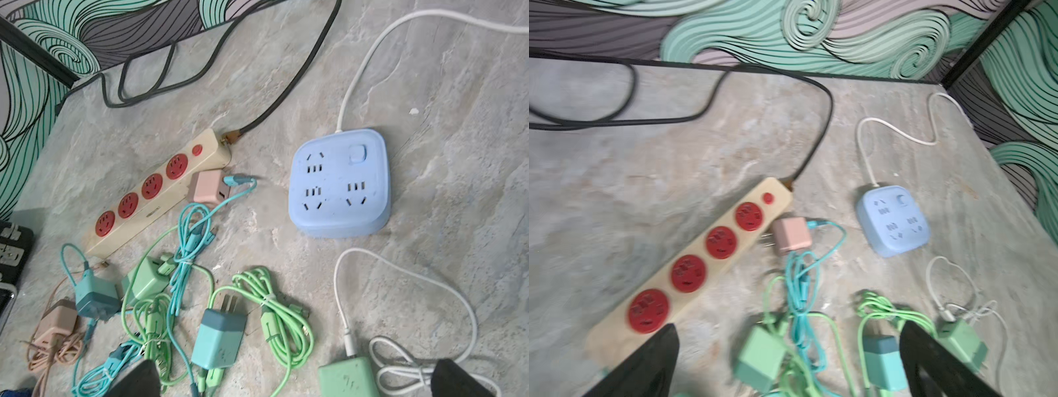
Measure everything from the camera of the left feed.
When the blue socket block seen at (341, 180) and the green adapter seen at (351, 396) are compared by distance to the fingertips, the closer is the green adapter.
